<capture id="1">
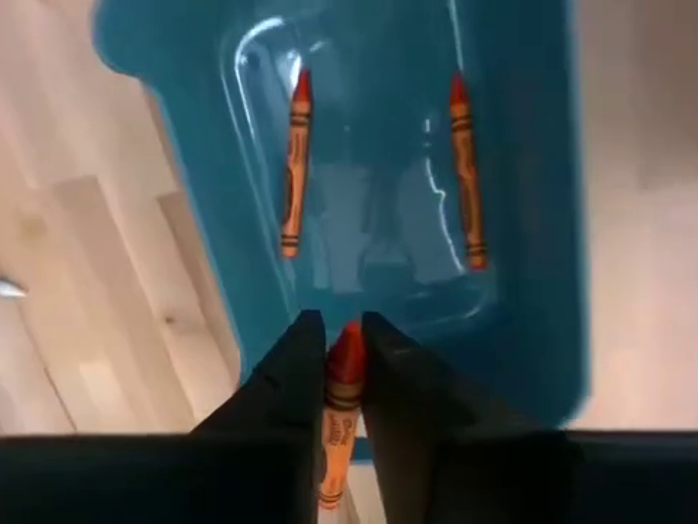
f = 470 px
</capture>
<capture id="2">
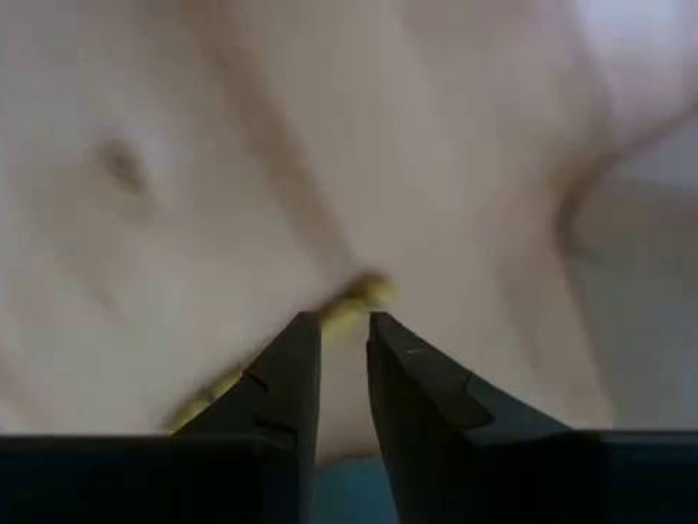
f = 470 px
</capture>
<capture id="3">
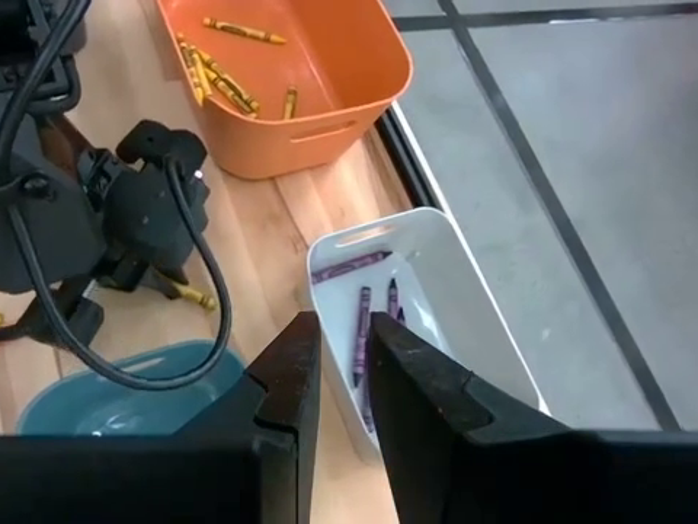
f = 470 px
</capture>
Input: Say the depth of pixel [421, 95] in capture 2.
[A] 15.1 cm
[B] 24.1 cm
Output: A
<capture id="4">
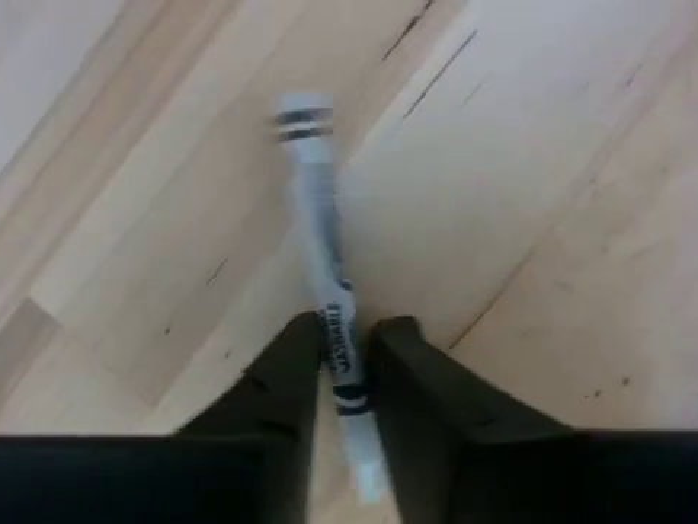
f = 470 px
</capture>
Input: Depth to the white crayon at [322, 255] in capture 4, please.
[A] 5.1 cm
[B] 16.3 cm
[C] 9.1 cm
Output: C
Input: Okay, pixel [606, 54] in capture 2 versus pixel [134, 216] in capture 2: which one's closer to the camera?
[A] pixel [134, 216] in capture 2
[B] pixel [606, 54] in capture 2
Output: A
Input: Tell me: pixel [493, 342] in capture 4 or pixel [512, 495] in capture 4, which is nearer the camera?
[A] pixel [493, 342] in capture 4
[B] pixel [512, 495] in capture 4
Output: B
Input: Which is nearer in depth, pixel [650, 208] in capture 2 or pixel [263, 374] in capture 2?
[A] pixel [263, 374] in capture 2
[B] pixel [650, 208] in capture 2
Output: A
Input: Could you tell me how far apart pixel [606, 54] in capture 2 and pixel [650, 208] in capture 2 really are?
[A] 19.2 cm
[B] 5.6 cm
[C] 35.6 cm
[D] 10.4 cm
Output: B
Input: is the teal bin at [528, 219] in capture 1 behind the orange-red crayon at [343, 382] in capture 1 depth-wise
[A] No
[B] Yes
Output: B
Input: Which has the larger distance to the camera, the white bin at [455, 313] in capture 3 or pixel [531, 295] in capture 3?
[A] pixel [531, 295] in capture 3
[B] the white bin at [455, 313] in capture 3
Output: A
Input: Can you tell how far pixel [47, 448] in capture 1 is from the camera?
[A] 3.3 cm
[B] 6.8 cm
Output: A
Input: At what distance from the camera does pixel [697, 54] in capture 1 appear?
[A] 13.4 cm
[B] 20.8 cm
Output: B
